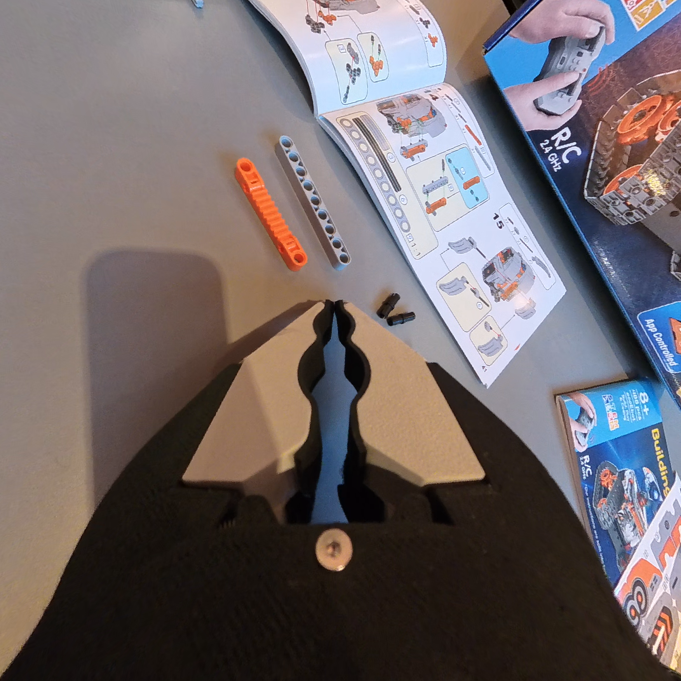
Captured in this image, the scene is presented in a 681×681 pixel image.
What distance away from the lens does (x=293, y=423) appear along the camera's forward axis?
77 mm

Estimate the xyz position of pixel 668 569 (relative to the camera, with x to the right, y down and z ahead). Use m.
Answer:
(0.234, 0.163, 0.231)

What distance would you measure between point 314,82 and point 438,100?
98 millimetres

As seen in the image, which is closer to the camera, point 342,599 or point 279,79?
point 342,599

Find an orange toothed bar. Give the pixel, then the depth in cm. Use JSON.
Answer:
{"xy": [269, 214], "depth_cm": 14.4}

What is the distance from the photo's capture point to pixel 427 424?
7.7cm

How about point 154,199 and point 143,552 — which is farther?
point 154,199

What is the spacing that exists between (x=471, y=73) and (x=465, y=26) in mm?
50

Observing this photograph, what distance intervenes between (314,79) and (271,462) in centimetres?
18.9

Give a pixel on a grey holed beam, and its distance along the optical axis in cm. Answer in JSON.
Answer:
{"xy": [313, 202], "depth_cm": 15.9}

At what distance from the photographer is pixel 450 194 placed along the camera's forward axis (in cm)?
20.2

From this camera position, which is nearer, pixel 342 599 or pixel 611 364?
pixel 342 599

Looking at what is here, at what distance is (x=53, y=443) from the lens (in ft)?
0.34

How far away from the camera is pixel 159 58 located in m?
0.14

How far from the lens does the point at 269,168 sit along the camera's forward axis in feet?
0.51

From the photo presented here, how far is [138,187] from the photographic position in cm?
12.7

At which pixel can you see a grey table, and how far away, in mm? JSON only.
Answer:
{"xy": [87, 120], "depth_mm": 123}

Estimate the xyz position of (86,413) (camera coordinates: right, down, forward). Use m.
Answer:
(-0.088, 0.025, 0.108)

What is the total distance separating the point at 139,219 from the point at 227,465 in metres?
0.11

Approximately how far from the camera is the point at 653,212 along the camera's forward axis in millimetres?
206
